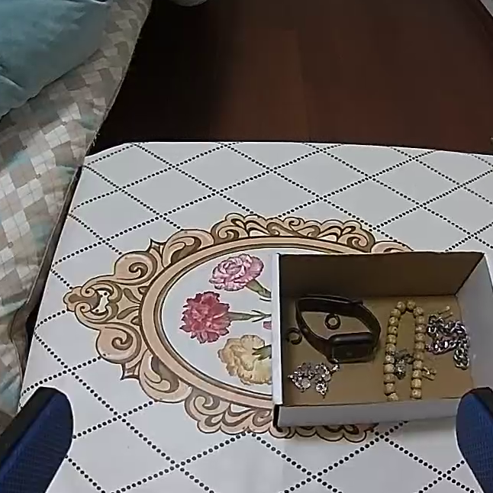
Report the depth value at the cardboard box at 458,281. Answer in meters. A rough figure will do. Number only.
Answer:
0.39
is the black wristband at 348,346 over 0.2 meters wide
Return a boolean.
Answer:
False
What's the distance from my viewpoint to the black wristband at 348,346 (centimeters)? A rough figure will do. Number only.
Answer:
36
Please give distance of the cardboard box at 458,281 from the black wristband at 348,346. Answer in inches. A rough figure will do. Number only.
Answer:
5
